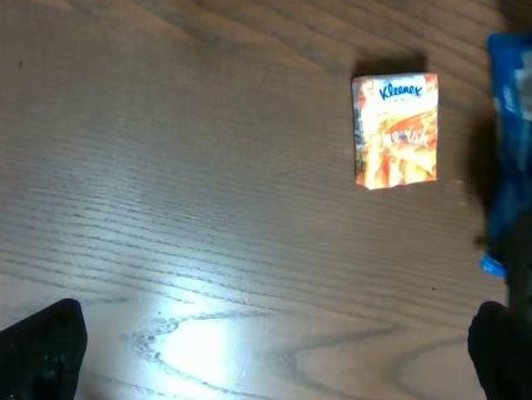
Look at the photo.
What does the orange packet at (395, 99) measure across?
2.2 inches, roughly.

Looking at this photo, what's the depth of the orange packet at (395, 99)?
Its depth is about 10.3 inches.

